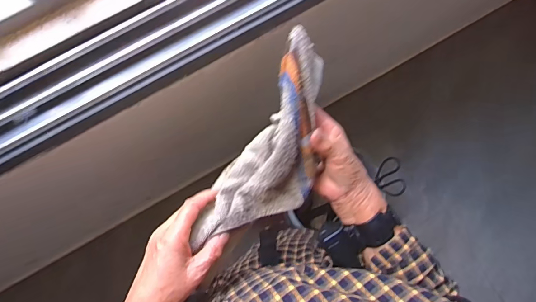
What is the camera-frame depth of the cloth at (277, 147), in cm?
39.2
